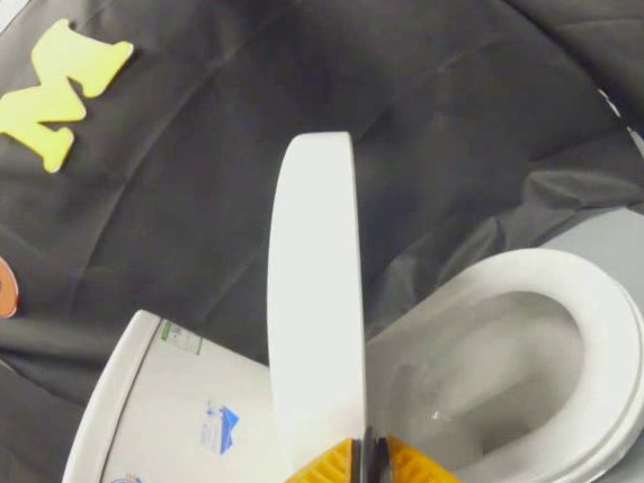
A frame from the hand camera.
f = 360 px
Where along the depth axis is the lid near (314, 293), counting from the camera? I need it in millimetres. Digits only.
133
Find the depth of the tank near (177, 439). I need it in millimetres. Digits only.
361
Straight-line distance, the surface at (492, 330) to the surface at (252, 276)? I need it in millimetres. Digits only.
748
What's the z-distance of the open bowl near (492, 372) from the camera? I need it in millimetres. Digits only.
419
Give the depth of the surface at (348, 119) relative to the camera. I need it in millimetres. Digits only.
868
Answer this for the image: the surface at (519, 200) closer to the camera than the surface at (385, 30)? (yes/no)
no
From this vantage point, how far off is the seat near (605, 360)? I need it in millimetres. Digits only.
232
